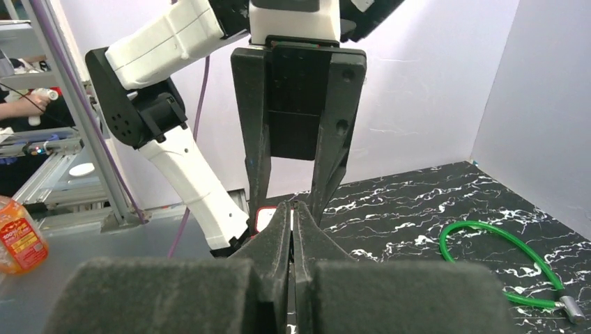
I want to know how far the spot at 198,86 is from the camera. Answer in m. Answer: 0.666 m
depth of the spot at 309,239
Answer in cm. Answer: 9.6 cm
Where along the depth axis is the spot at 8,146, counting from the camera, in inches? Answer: 39.6 in
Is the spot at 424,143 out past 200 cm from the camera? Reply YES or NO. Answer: NO
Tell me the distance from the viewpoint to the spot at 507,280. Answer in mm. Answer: 572 mm
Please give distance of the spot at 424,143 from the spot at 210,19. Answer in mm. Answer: 790 mm
